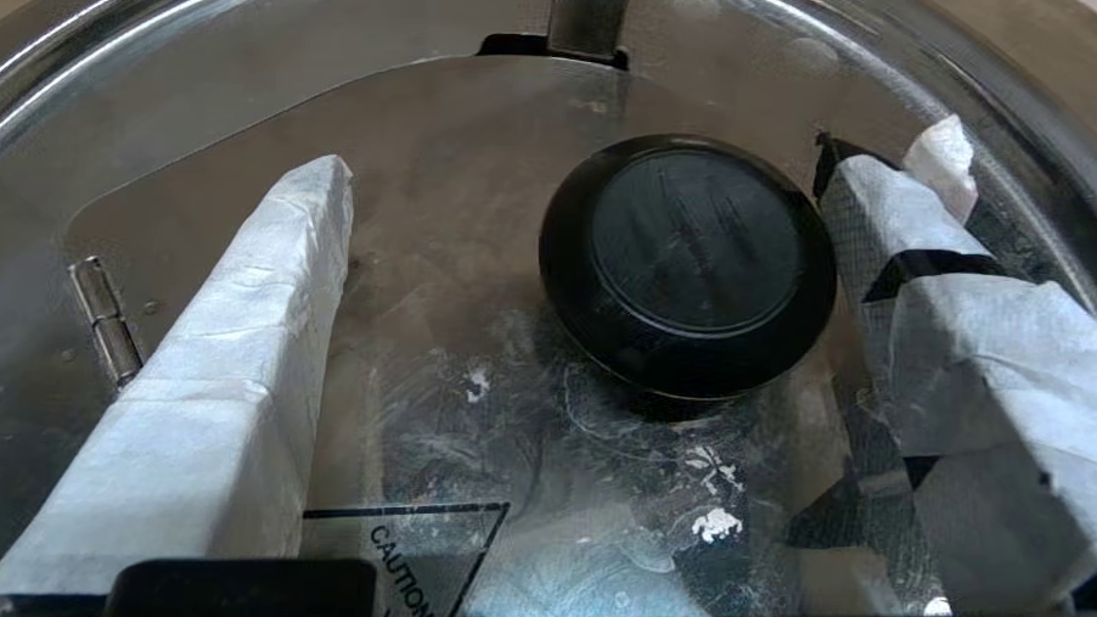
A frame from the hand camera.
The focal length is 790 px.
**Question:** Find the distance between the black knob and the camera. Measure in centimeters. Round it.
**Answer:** 11

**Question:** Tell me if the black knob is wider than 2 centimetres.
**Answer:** Yes.

